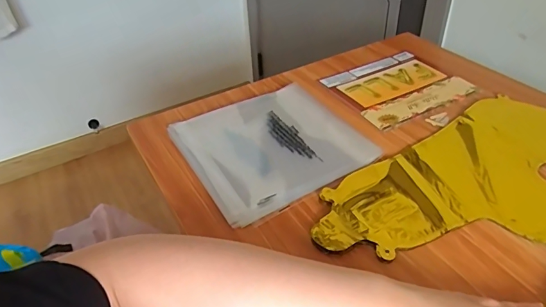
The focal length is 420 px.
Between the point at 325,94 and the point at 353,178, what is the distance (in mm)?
197

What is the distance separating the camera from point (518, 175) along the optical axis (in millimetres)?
488

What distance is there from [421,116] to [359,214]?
22.5 cm

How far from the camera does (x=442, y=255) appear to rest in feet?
1.339

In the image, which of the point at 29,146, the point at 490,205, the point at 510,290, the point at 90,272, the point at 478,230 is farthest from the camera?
the point at 29,146

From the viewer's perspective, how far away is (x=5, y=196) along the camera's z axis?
170.7 cm

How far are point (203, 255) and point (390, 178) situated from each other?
0.828ft

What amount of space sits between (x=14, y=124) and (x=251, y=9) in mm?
1058

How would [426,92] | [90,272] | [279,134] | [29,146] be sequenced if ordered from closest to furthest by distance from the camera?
[90,272], [279,134], [426,92], [29,146]

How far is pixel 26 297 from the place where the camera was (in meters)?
0.279

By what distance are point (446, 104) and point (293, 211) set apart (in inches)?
12.07

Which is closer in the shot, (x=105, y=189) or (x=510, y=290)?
(x=510, y=290)

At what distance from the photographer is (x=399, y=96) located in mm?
624

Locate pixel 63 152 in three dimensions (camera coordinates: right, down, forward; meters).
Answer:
(-0.882, -0.004, 1.757)

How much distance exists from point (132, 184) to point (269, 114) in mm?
1434

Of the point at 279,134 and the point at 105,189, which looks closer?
the point at 279,134

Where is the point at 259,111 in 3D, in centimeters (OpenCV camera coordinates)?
(-1.9, -6.0, 59.6)

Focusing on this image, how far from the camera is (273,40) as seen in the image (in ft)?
5.967

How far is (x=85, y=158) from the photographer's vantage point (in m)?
1.786

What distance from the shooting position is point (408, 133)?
556 mm

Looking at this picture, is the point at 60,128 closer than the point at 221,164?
No

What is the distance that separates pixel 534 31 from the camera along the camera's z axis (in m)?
1.073

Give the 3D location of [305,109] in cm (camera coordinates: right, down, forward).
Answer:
(4.6, -6.3, 59.5)
